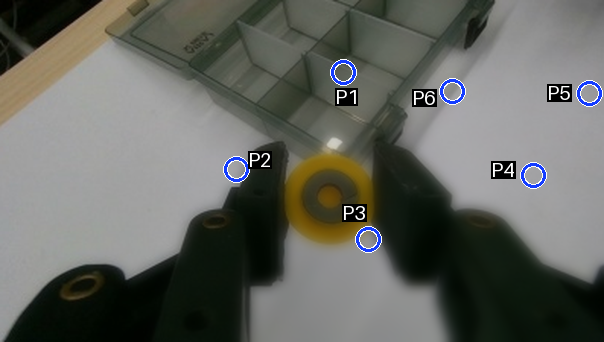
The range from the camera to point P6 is 23.2 centimetres.
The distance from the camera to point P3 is 19.3 centimetres.
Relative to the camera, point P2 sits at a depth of 22.8 centimetres.
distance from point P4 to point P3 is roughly 10.7 centimetres
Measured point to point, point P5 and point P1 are 16.8 centimetres apart.
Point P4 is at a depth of 19.5 centimetres.
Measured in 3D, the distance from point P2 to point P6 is 16.1 centimetres.
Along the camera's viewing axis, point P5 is 21.5 centimetres out.
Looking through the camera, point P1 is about 20.1 centimetres away.
